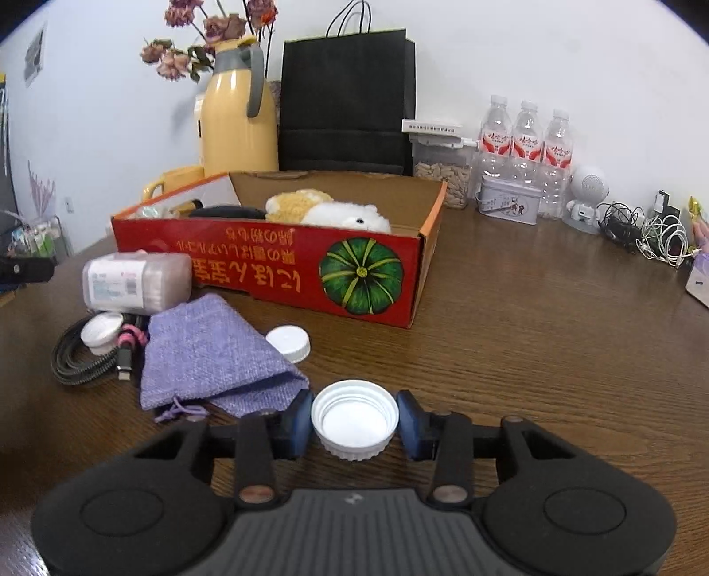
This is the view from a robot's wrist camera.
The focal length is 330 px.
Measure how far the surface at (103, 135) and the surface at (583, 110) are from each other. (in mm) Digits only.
1481
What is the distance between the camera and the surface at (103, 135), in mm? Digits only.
818
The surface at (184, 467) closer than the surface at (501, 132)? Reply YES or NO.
YES
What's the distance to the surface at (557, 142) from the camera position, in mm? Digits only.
462
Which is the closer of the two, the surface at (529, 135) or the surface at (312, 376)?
surface at (312, 376)
